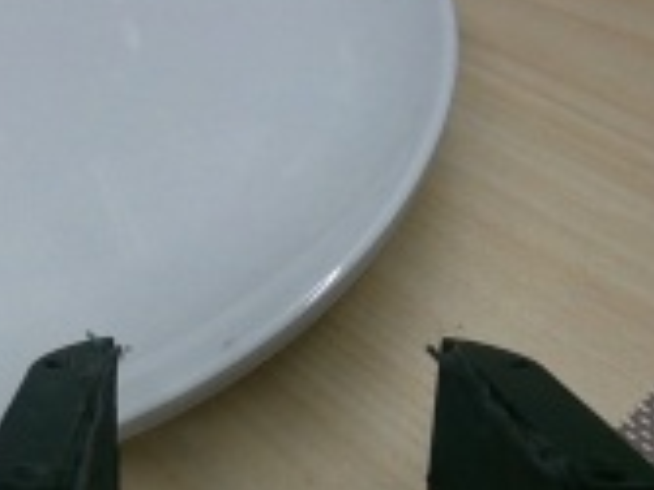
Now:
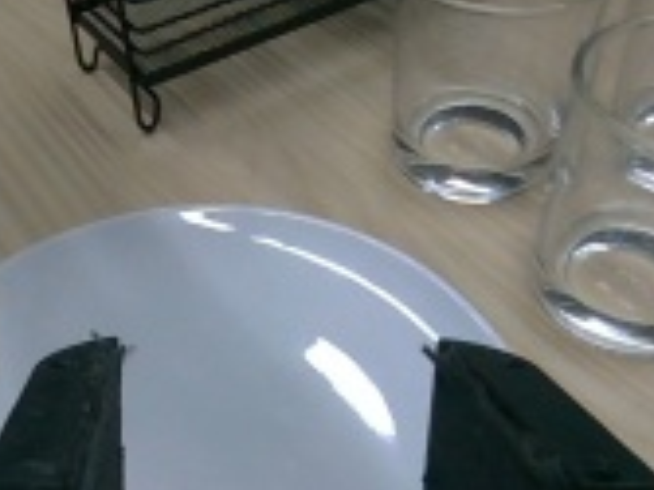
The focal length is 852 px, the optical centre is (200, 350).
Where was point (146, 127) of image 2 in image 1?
out of view
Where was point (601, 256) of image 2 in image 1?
out of view
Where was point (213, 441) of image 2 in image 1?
[25, 86]
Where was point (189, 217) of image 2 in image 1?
out of view
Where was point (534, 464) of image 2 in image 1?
on the gripper
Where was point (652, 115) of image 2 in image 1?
out of view
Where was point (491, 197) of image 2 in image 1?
out of view
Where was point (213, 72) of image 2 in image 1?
out of view
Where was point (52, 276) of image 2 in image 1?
out of view
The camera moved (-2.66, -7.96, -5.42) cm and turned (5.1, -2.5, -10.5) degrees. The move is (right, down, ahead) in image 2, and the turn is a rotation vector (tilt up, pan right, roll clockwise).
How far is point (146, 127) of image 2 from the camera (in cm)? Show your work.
Match in image 1: out of view, so can't triangulate
Depth by eye: about 38.0 cm
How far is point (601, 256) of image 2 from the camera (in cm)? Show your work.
Match in image 1: out of view, so can't triangulate
Depth by eye: about 25.7 cm
